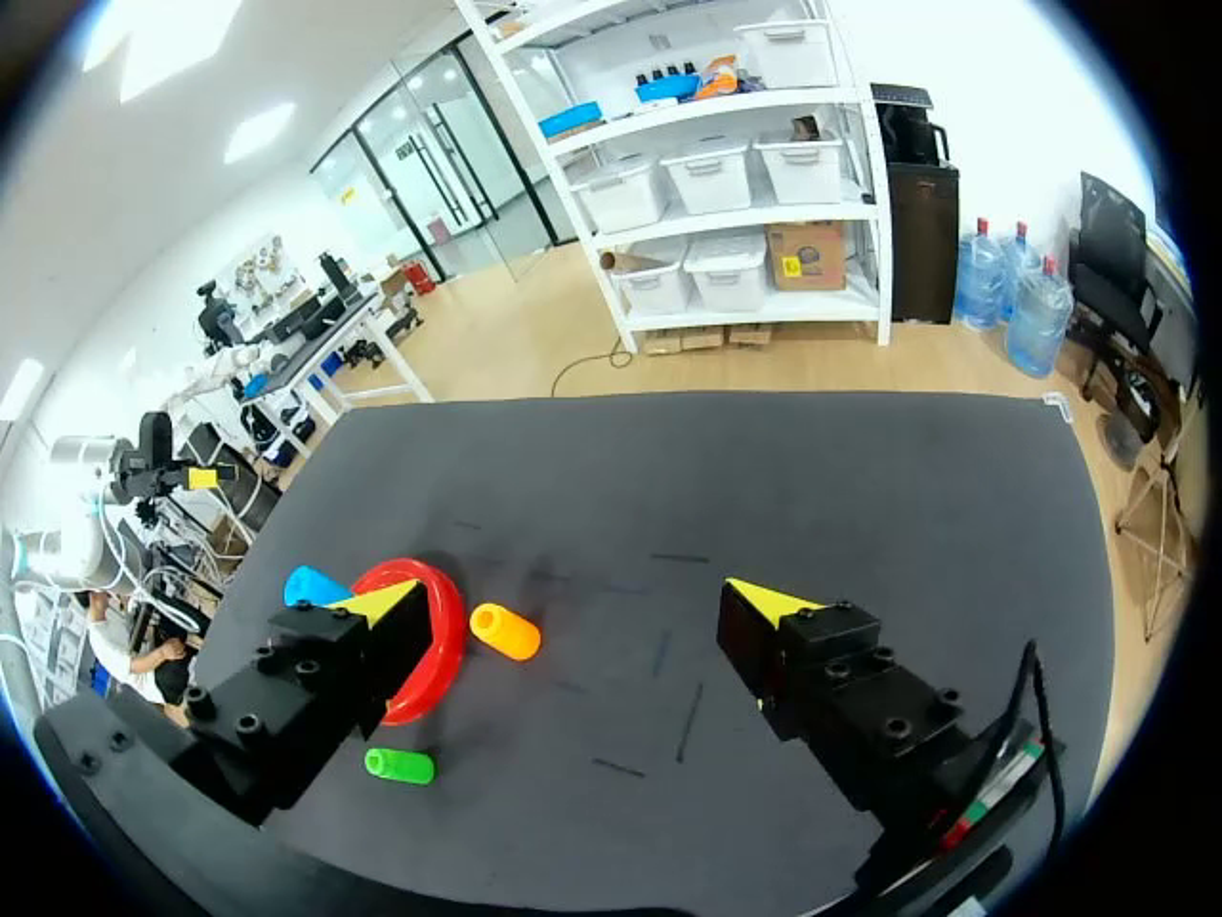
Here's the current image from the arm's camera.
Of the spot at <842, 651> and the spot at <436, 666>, the spot at <842, 651> is higher.
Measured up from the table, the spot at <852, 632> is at 19.1 centimeters.
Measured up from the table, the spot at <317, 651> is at 23.0 centimeters.
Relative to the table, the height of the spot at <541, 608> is 0.0 centimeters.
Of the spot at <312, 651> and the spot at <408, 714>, the spot at <408, 714> is lower.
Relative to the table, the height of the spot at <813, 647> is 19.4 centimeters.
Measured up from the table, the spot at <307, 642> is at 23.2 centimeters.
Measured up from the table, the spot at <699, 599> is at 0.0 centimeters.
